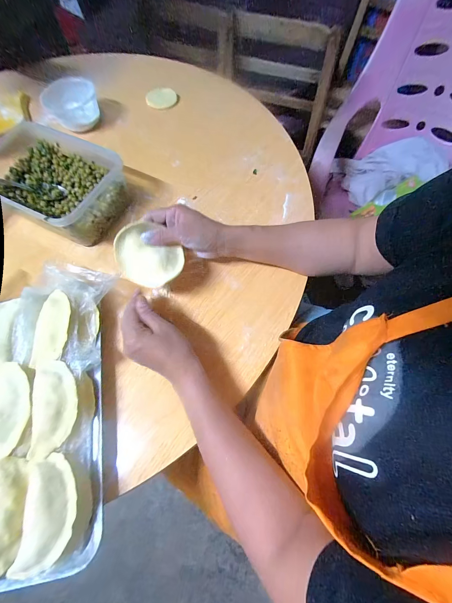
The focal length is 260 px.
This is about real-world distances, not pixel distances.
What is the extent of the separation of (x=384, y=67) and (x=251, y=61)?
465mm

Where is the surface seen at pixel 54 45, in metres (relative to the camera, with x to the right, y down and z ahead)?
(-0.459, -0.687, 0.695)

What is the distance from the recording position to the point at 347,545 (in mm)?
156

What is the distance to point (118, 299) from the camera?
0.420 metres

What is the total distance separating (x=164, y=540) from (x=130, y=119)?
4.273ft

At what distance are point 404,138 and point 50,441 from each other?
133.2cm

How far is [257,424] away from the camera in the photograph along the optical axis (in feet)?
1.078

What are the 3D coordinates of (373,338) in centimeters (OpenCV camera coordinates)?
(12.3, 3.0, 21.5)

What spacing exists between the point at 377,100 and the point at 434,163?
31.1cm

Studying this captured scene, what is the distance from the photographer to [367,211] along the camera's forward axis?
923mm

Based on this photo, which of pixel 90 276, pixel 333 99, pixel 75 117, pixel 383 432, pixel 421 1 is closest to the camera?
pixel 383 432

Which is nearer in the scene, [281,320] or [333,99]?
[281,320]

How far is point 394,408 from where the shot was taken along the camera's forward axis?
179 millimetres

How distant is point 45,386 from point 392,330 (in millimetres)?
382

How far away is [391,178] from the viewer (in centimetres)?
92.9

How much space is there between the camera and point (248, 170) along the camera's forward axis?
1.701ft

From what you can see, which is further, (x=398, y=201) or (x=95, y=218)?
(x=95, y=218)

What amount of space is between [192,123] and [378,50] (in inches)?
30.45

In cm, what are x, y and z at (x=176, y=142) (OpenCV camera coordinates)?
(-10.7, -34.3, 55.9)

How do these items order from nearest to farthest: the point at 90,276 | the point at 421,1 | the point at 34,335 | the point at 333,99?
the point at 34,335
the point at 90,276
the point at 421,1
the point at 333,99

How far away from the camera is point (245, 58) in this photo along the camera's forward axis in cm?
80.1

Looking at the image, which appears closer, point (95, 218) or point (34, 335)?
point (34, 335)

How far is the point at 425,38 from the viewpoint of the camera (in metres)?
0.828
